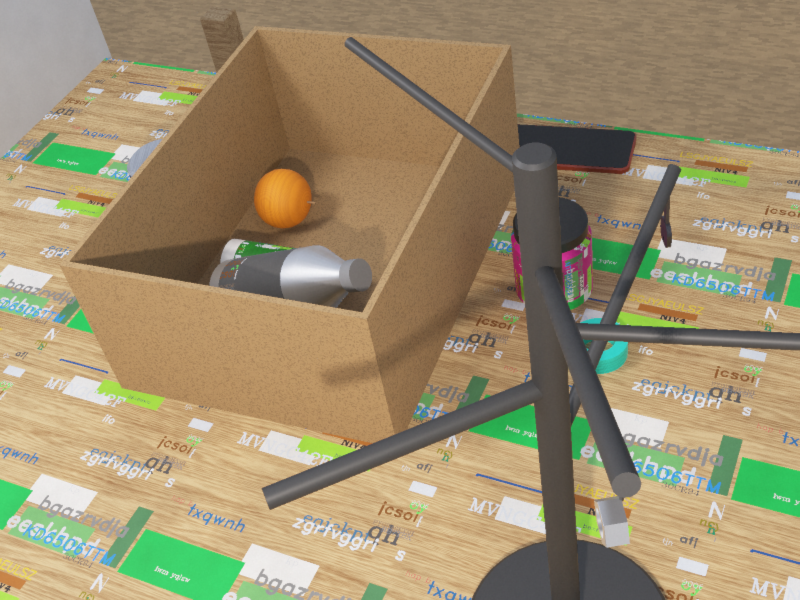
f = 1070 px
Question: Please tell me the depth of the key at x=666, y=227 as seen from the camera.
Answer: 28.3 in

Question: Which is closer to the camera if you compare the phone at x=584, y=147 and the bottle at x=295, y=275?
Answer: The bottle

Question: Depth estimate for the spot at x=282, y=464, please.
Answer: 38.3 in

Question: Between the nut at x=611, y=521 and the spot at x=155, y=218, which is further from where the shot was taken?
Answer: The spot at x=155, y=218

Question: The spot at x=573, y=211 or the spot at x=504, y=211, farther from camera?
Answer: The spot at x=504, y=211

